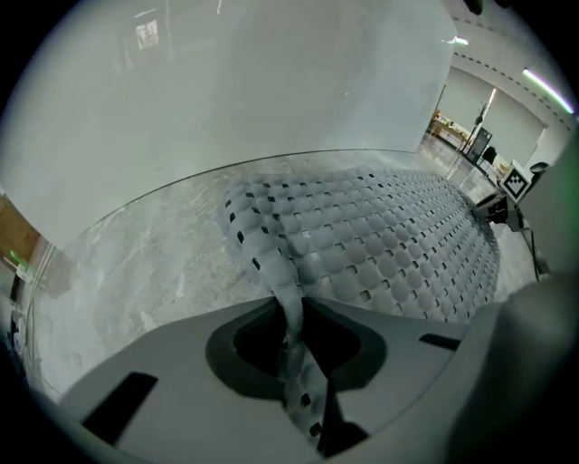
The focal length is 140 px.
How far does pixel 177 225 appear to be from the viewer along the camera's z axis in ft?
0.55

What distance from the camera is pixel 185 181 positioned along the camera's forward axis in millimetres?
213

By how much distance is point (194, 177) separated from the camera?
0.722ft
